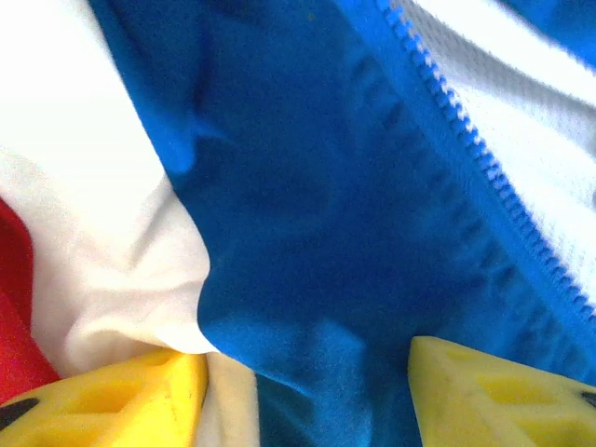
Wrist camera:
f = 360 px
Estimate depth: the surface at (222,316). Give it in m. -> 0.082
Estimate the distance from the camera to the surface at (49,340). Give it in m. -> 0.084
Quick one: depth of the surface at (161,247)? Give it in m. -> 0.083
Find the depth of the surface at (293,293). Give it in m. -> 0.086
